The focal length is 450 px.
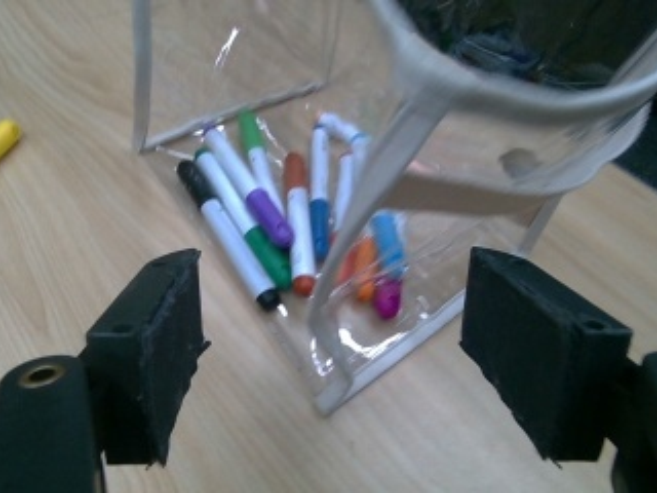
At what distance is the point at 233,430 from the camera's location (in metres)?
0.23

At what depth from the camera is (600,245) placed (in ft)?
1.23

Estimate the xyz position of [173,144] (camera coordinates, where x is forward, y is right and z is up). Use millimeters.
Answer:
(349, -125, 82)

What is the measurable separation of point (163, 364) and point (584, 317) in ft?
0.22

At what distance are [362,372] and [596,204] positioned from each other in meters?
0.28

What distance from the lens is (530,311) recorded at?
0.08 metres

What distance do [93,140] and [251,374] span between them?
8.92 inches

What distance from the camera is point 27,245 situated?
0.892 ft

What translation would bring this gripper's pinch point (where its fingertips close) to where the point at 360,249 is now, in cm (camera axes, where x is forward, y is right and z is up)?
(19.2, 2.1, 0.7)

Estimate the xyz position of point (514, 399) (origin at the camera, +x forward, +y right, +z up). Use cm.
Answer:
(8.5, 3.4, -2.8)

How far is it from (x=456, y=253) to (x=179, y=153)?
22.7cm

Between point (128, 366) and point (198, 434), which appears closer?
point (128, 366)

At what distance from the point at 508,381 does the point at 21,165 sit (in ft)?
1.15

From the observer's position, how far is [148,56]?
260mm

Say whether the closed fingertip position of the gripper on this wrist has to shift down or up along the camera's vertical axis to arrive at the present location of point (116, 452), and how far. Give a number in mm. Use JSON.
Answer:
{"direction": "down", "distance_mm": 24}

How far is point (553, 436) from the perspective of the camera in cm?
7.4

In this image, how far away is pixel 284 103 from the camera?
40.8cm

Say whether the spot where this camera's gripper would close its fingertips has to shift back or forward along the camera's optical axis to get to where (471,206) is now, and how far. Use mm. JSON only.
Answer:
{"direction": "forward", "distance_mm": 41}

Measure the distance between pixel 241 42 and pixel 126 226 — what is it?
26.3 cm

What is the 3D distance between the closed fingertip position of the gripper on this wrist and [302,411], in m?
0.16

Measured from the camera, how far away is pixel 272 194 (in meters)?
0.32

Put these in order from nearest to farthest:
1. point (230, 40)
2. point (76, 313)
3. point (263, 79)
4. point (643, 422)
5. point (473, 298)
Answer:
point (643, 422)
point (473, 298)
point (76, 313)
point (263, 79)
point (230, 40)

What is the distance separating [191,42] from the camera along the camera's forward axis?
1.454 feet

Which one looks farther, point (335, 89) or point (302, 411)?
point (335, 89)

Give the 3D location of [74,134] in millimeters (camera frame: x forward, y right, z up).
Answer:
(337, -200, 89)

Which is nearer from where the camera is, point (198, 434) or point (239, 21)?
point (198, 434)

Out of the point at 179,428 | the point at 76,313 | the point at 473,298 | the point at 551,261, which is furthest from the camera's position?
the point at 551,261
